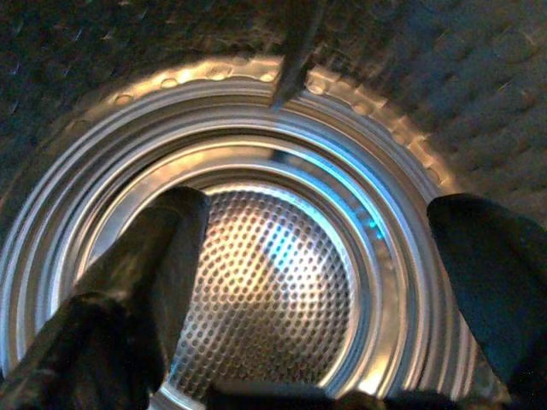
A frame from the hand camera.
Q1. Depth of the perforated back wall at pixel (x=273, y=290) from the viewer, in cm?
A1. 46.5 centimetres.

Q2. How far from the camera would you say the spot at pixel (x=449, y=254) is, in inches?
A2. 3.5 inches.

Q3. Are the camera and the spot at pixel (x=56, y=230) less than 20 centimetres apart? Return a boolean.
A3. False

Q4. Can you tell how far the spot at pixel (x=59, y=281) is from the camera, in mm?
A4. 412 millimetres.

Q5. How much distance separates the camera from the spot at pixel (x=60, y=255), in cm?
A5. 41.7 centimetres.

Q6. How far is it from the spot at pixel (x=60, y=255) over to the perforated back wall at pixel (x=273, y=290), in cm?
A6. 26.9 centimetres.

